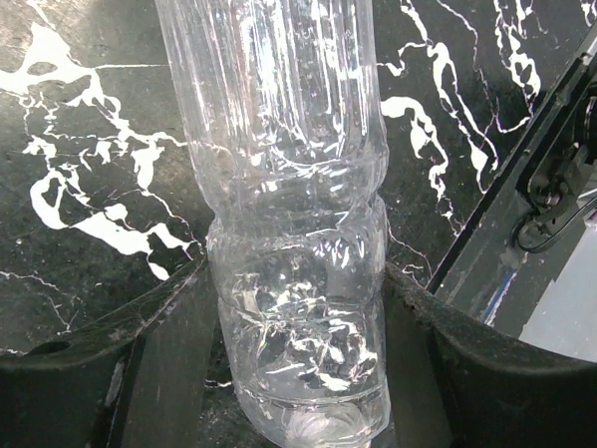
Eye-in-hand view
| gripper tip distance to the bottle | 7.7 cm. |
